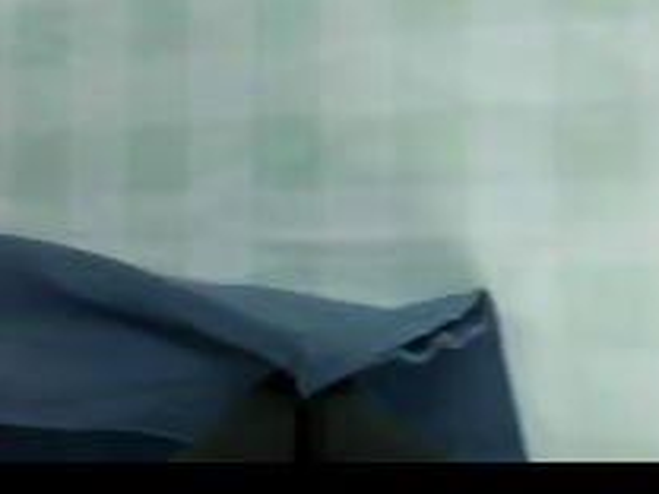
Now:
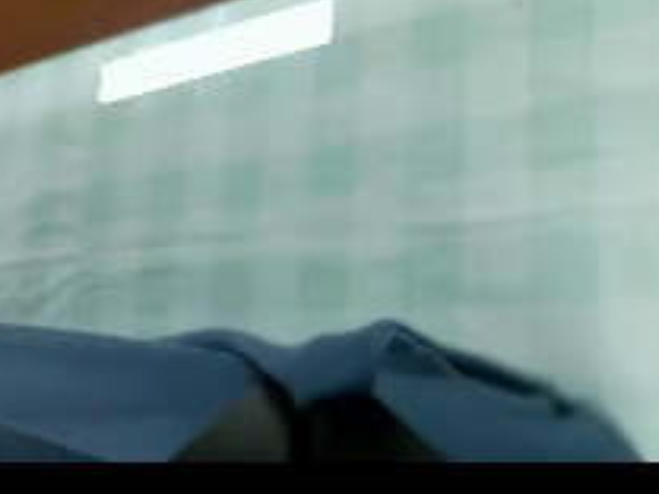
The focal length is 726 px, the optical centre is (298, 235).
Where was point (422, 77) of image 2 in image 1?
[275, 54]
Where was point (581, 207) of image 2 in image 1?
[449, 224]
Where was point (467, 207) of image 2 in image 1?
[326, 214]
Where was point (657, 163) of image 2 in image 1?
[527, 183]
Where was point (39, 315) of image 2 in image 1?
out of view
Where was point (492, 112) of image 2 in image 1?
[355, 106]
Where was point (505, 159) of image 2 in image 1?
[369, 163]
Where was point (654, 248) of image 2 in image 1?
[521, 274]
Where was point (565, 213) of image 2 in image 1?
[433, 230]
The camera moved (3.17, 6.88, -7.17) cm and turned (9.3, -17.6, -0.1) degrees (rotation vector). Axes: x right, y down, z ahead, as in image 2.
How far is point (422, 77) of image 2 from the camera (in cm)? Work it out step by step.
Same point in image 1: (275, 54)
Lens distortion: small
With the camera's turn undone = (275, 54) rotated by (-9.3, 17.6, 0.1) degrees = (501, 172)
Parallax in y = 172 - 77 = 95 px
Pixels from centre = 172 - 235 = -63 px
Depth = (focal length * move down - pixels from centre * move ahead) / parallax = (726 * 6.88 - (-63) * (-7.17)) / 95 = (4994.88 - 451.71) / 95 = 4543.17 / 95 = 47.8 cm
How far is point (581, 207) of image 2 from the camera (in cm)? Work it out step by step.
Same point in image 1: (449, 224)
Lens distortion: small
With the camera's turn undone = (449, 224) rotated by (-9.3, 17.6, 0.1) degrees = (710, 350)
Parallax in y = 350 - 207 = 143 px
Pixels from centre = 350 - 235 = 115 px
Depth = (focal length * move down - pixels from centre * move ahead) / parallax = (726 * 6.88 - 115 * (-7.17)) / 143 = (4994.88 - (-824.55)) / 143 = 5819.43 / 143 = 40.7 cm
